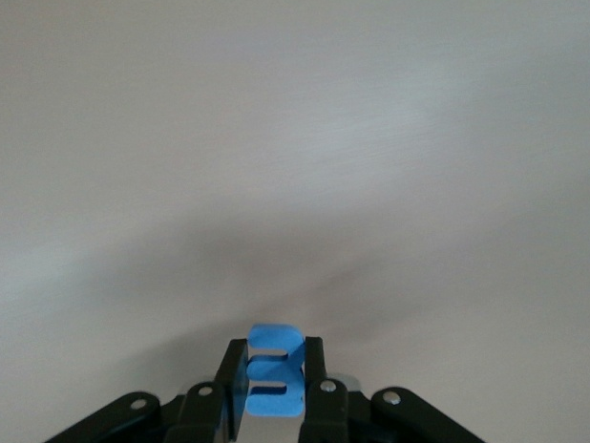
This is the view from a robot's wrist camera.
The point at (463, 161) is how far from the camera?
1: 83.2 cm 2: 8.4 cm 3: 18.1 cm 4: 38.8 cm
3
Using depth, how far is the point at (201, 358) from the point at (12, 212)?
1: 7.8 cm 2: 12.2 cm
2
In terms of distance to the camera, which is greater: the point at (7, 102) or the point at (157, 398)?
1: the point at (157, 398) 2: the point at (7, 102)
2
